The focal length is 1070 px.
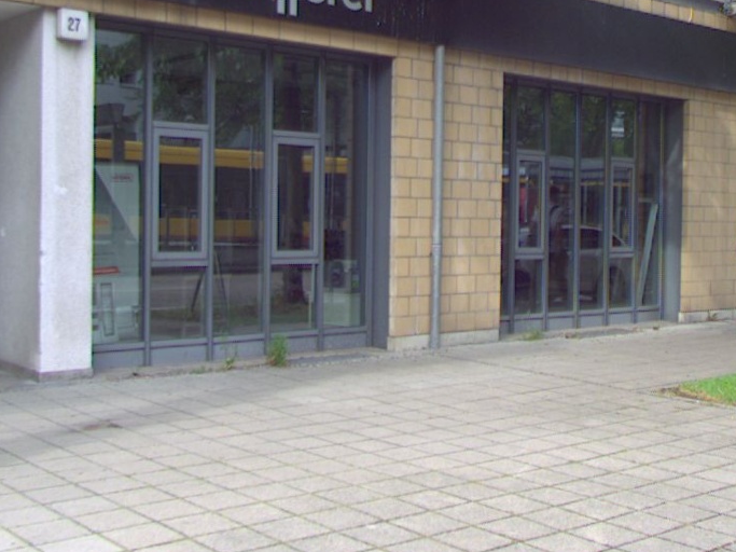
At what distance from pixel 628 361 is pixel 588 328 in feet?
9.44

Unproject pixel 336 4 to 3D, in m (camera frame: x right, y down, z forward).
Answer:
(-0.30, -2.51, 10.21)

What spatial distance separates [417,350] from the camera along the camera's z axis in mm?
10947

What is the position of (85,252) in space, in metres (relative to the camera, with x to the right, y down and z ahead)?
(-2.37, -0.19, 9.01)

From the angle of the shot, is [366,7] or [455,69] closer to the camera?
[366,7]

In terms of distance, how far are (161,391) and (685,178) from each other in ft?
28.7

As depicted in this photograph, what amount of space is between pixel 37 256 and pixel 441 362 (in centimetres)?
383

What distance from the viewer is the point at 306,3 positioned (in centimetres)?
1006

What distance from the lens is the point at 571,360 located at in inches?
418

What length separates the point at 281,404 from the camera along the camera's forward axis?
7969 mm

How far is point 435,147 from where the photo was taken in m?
11.3

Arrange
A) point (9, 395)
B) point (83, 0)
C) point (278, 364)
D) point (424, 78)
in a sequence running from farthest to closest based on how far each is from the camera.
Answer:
point (424, 78)
point (278, 364)
point (83, 0)
point (9, 395)

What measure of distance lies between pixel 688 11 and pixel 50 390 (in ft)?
32.7

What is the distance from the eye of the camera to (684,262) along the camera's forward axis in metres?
14.6

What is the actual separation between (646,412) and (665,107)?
304 inches

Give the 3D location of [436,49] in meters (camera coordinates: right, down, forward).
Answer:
(0.74, -2.31, 11.24)

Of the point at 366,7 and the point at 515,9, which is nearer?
the point at 366,7

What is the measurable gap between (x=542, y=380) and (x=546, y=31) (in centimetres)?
456

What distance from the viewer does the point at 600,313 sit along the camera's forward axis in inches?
549

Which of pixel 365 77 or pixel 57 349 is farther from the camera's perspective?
pixel 365 77

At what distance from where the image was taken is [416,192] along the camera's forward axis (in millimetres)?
11292

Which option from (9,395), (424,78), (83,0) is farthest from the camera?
(424,78)

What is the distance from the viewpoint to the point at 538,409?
8074mm
